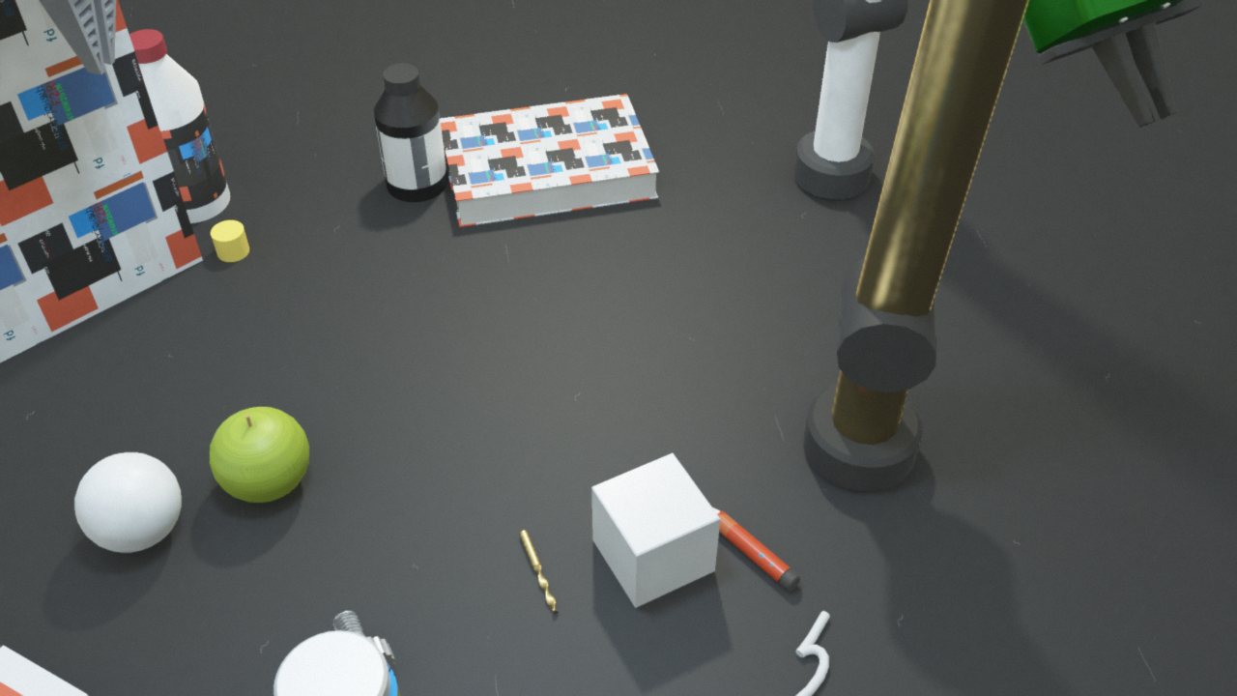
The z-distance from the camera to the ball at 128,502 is 79.0 cm.
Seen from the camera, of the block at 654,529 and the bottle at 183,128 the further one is the bottle.
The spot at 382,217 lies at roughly 108.0 cm from the camera.
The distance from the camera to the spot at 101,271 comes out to 97.4 cm.
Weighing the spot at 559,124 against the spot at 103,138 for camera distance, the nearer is the spot at 103,138.
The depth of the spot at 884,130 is 117.1 cm.
